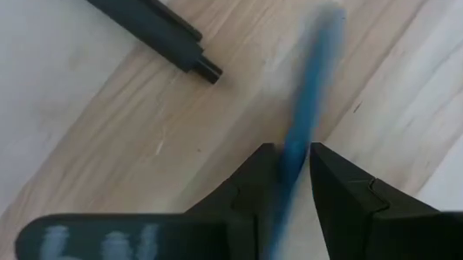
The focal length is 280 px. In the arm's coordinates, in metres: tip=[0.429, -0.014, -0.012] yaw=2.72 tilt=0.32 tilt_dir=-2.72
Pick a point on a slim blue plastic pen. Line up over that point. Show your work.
Slim blue plastic pen: at (309, 95)
Going straight down, the gripper lands at: (290, 150)
Error right in the image: about 0.008 m
Error up in the image: about 0.021 m
Image right, in the arm's axes = (cos(yaw), sin(yaw)) = (cos(2.72), sin(2.72)) = (-0.912, 0.409)
Image up, in the arm's axes = (-sin(yaw), cos(yaw)) = (-0.409, -0.912)
Move = error right * image right + error up * image up = 0.008 * (-0.912, 0.409) + 0.021 * (-0.409, -0.912) = (-0.016, -0.016) m
Goal = tip + move = (0.429, -0.014) + (-0.016, -0.016) = (0.413, -0.030) m
Length of the move = sqrt((-0.016)^2 + (-0.016)^2) = 0.023 m
Lined up before moving (within 0.02 m)? 0.023 >= 0.02, so no
